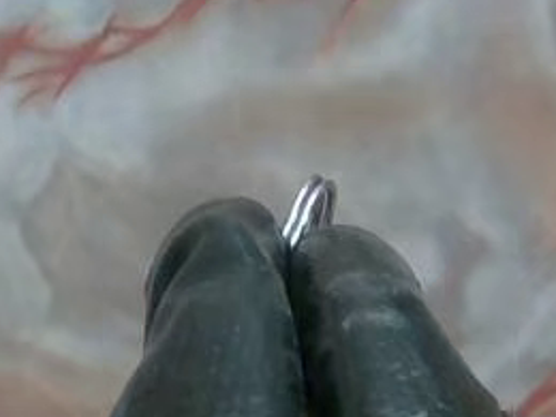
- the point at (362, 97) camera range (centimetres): 27.6
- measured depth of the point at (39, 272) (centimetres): 28.4
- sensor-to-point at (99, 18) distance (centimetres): 25.6
